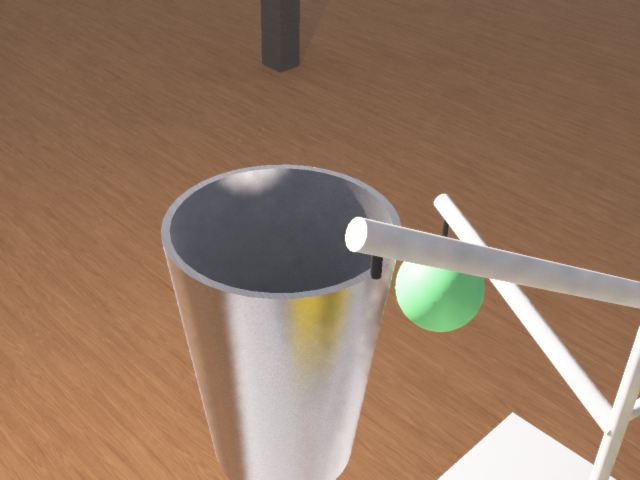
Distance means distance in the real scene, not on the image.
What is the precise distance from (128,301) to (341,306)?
1900 millimetres

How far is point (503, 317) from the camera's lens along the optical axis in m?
2.065

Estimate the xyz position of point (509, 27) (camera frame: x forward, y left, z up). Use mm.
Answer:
(3809, -898, 1006)

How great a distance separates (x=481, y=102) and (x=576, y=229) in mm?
884

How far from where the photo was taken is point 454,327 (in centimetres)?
50.6

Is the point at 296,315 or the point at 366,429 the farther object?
the point at 366,429

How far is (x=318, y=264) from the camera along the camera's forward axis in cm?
33.1

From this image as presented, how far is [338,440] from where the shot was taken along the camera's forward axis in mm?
311

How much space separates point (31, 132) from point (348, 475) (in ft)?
5.975

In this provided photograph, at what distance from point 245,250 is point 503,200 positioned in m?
2.292

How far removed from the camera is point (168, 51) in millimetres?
3473

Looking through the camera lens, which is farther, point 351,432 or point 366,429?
point 366,429

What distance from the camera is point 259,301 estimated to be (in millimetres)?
249

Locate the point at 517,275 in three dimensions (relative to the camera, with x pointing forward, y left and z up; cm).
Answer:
(28.1, -6.9, -1.2)

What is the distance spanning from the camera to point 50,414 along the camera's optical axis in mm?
1762

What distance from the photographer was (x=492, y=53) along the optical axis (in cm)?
353.7

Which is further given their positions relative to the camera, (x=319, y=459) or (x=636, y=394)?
(x=636, y=394)
